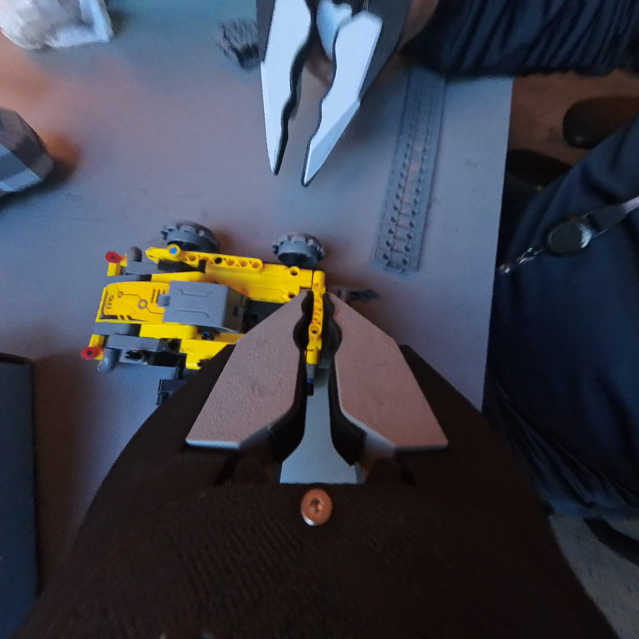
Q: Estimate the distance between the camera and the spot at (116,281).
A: Maybe 17.6 centimetres.
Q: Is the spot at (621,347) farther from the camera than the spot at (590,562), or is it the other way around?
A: The spot at (590,562) is more distant.
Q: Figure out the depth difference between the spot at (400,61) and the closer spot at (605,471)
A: Roughly 4.8 centimetres.
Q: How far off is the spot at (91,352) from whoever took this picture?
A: Maybe 16.4 centimetres.
